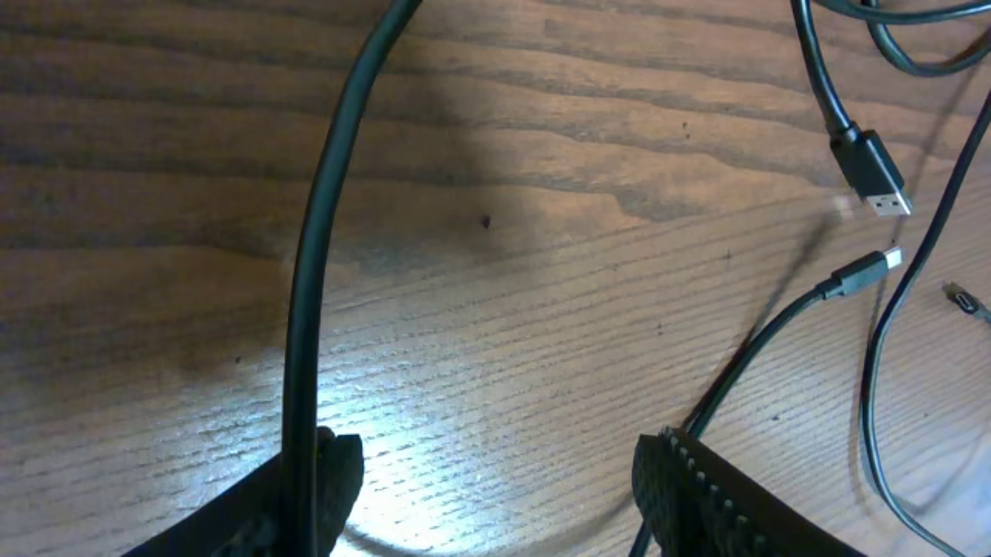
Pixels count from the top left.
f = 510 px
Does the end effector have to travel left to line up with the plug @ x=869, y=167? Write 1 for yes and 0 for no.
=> 0
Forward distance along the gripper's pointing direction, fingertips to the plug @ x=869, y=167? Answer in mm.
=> 126
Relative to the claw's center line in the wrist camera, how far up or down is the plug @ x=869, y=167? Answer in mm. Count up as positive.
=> 25
